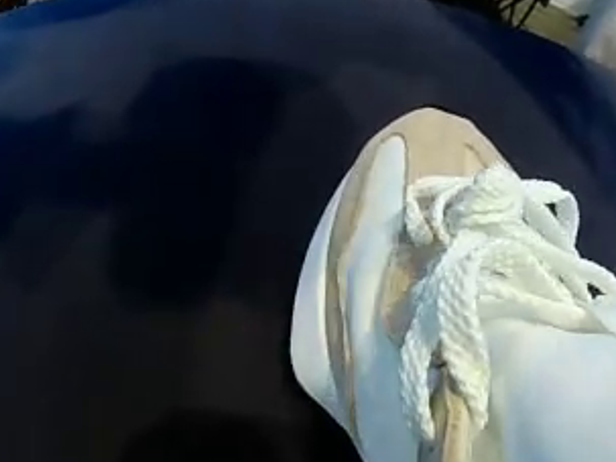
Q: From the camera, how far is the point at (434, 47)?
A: 32.5 cm.
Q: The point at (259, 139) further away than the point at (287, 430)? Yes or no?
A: Yes.
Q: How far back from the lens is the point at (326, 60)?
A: 29.3 cm.
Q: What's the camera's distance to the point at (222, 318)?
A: 18.3 cm.
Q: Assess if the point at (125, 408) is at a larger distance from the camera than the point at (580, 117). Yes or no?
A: No.
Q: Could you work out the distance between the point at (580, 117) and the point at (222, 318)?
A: 32.7 cm.
